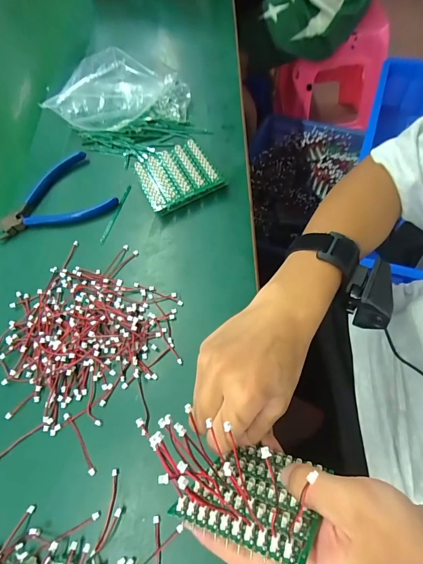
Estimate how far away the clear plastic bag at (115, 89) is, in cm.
43.0
